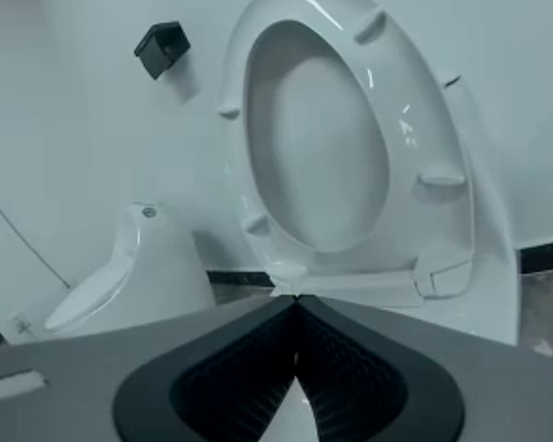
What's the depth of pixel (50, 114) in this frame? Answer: ~140.1 cm
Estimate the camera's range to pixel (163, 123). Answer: ~108.8 cm
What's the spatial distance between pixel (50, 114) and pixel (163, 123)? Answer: ~97.6 cm
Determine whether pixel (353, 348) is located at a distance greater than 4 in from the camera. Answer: no
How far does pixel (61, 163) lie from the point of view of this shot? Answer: ~145.9 cm
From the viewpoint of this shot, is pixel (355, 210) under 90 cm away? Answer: yes
